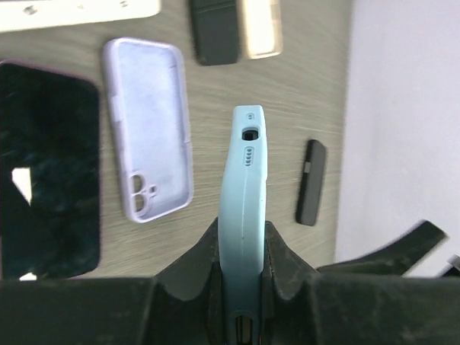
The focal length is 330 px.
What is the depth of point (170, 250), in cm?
33.2
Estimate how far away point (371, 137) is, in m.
0.737
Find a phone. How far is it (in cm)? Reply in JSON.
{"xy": [44, 100], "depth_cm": 21.5}
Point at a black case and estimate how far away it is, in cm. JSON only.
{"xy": [315, 150], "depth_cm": 58.3}
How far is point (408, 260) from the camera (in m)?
0.258
